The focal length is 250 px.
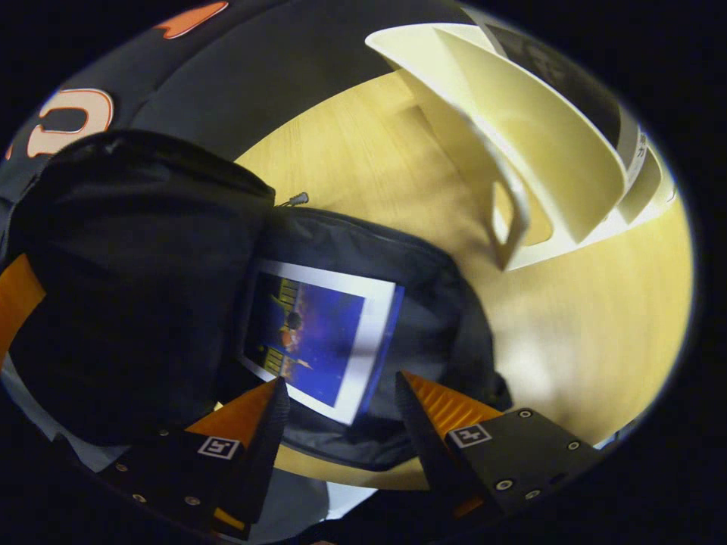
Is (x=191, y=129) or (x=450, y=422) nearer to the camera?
(x=450, y=422)

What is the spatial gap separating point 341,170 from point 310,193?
63mm

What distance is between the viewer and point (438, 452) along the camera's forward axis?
0.067 metres

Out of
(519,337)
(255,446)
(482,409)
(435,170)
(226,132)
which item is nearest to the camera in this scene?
(255,446)

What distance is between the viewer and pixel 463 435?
66mm

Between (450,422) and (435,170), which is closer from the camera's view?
(450,422)

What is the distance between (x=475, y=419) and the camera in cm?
8.2

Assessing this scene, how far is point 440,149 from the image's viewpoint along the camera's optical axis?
257 mm

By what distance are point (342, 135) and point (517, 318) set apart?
38.8cm

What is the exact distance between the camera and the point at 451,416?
0.088m

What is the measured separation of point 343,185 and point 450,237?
0.179 meters

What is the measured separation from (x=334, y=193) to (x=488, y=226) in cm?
21.6

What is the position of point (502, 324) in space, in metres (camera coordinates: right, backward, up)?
(0.135, -0.201, -0.054)

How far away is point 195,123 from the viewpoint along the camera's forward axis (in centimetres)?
31.8

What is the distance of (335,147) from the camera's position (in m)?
0.354

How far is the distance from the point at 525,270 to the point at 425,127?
240mm

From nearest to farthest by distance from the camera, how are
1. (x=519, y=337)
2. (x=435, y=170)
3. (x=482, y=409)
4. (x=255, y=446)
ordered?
(x=255, y=446) → (x=482, y=409) → (x=519, y=337) → (x=435, y=170)

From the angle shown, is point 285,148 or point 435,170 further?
point 285,148

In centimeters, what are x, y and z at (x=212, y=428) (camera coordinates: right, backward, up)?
(-6.3, -7.0, -7.9)

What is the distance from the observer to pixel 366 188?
12.11 inches

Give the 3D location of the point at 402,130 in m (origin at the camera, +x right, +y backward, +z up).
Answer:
(0.064, -0.290, 0.228)

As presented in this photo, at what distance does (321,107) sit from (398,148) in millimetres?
266

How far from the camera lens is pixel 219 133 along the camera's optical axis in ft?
1.260
